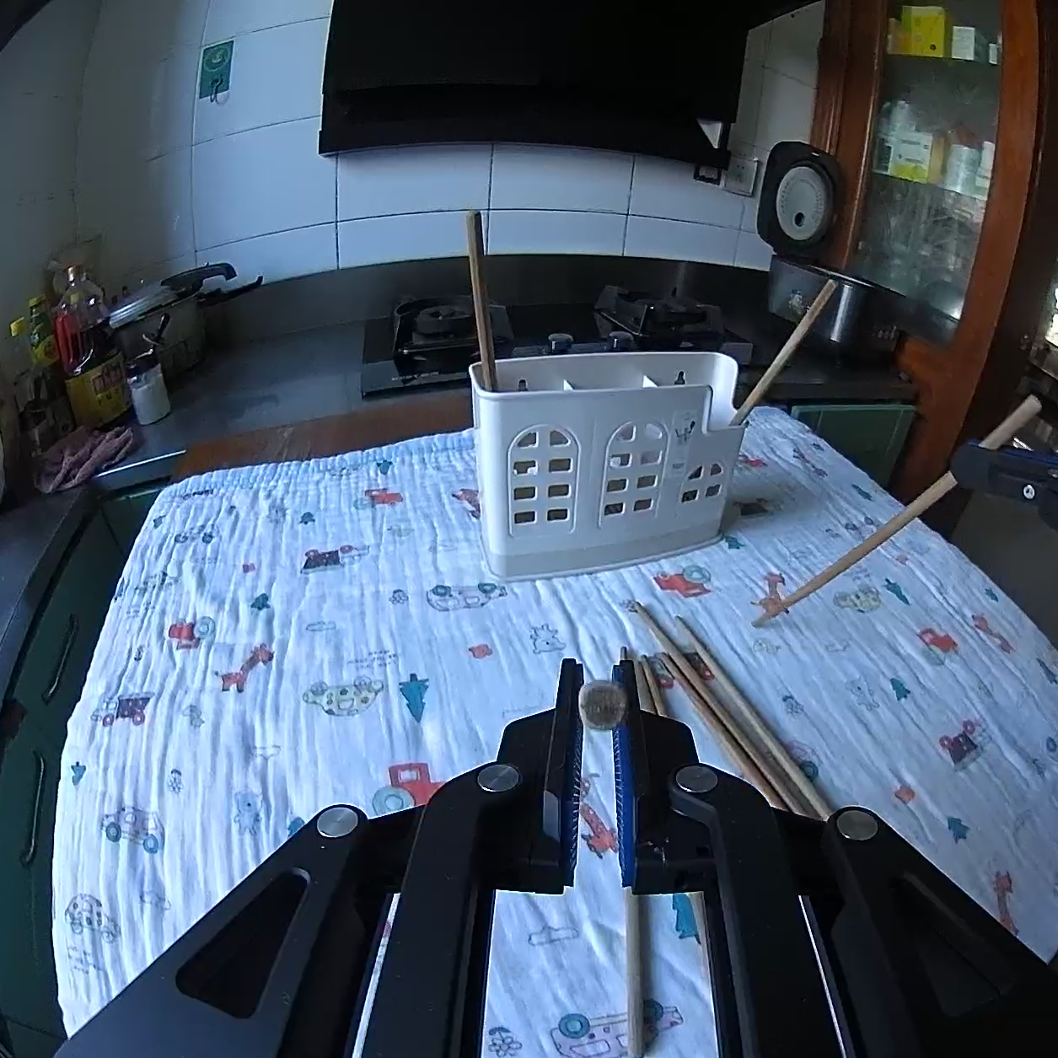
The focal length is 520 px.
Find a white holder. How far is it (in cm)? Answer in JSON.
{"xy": [607, 471], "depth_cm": 33.5}
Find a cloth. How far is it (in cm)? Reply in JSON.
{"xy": [273, 590], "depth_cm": 33.5}
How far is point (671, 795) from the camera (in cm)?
7.3
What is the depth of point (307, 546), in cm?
37.7
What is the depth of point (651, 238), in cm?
110.0
